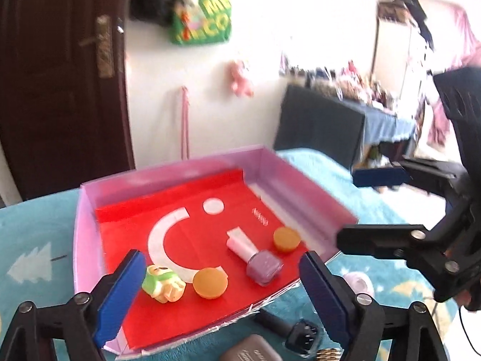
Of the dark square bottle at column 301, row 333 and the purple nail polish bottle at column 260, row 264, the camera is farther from the purple nail polish bottle.
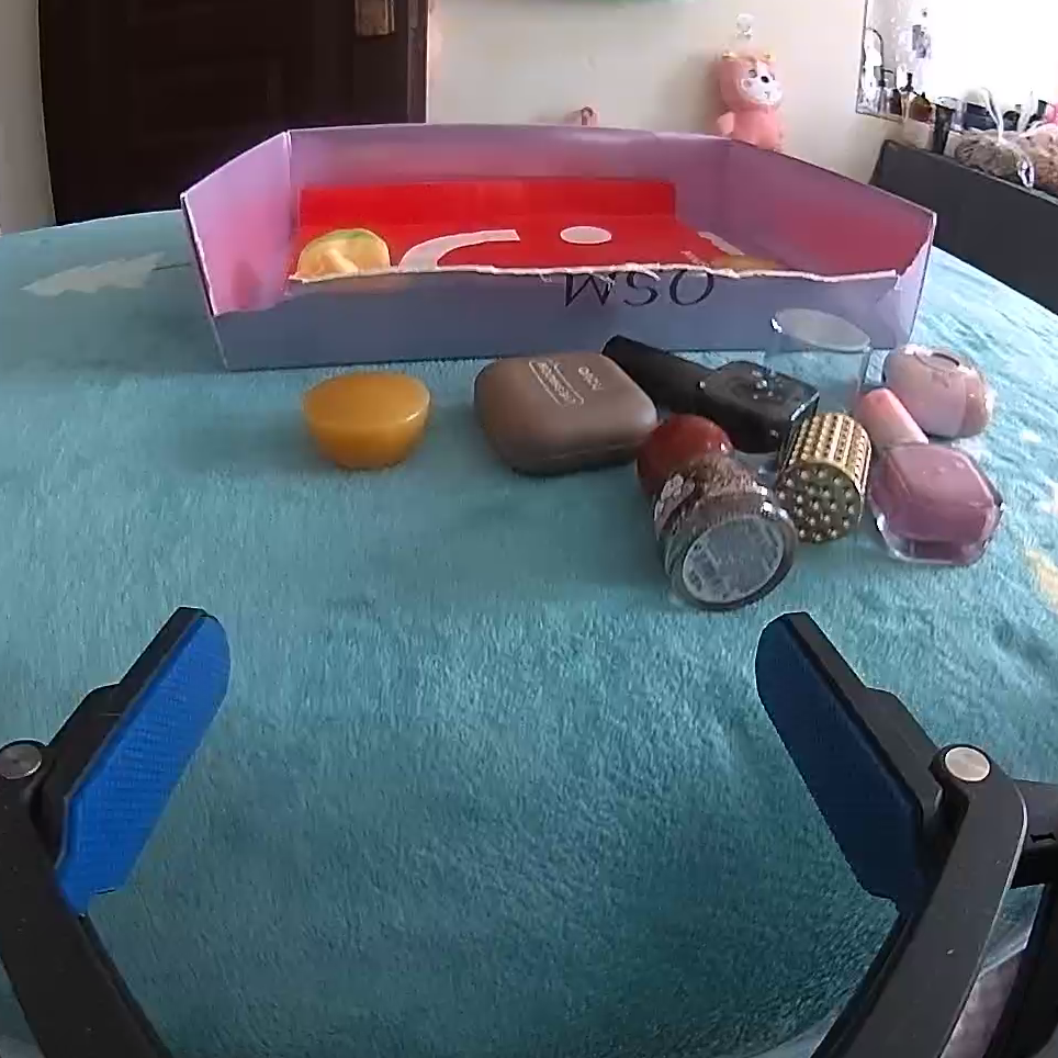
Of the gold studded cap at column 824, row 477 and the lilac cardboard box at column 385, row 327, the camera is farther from the lilac cardboard box.
